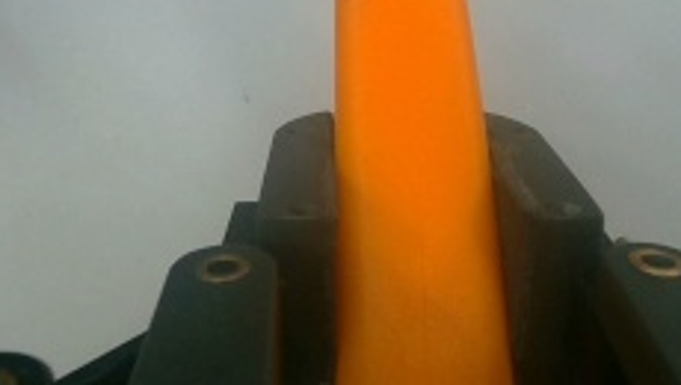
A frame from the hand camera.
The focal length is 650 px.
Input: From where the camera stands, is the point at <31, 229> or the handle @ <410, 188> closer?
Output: The handle @ <410, 188> sits closer.
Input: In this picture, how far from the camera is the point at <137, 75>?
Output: About 22.8cm.
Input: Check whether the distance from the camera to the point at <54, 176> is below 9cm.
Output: No
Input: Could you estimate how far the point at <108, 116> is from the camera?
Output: Depth: 22.2cm.
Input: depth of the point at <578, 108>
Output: It's 19.3cm away.
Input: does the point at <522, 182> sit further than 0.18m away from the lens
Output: No
